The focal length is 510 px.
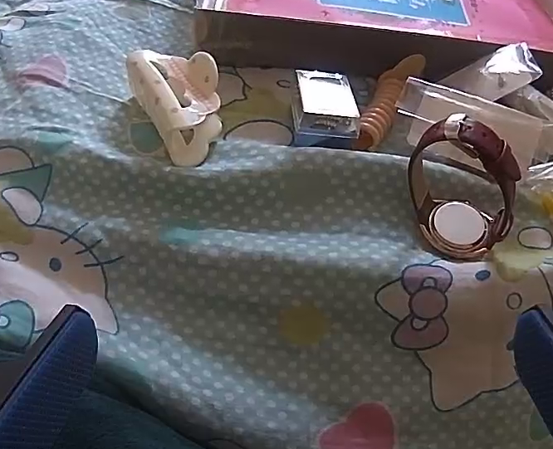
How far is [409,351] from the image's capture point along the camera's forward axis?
0.222 metres

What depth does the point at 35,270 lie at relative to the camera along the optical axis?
224 mm

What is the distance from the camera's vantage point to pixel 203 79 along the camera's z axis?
254 millimetres

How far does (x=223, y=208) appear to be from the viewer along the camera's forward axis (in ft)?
0.789

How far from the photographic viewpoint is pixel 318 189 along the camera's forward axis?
0.245m

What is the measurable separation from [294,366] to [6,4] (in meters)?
0.347

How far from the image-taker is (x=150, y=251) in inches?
8.91

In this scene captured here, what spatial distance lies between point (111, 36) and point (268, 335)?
227mm

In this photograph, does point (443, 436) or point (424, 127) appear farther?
point (424, 127)

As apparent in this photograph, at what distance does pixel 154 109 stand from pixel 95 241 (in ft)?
0.237

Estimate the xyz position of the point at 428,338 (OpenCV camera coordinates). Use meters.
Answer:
(0.068, 0.052, 0.221)

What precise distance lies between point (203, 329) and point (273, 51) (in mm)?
172

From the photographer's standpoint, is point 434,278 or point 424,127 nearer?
point 434,278

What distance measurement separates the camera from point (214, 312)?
8.87 inches

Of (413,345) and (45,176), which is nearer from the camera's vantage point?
(413,345)

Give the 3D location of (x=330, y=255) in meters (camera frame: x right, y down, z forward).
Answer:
(0.024, 0.014, 0.227)

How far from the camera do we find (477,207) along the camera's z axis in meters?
0.251

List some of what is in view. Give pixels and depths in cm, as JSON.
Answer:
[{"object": "watch", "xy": [461, 188], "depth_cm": 25.2}]
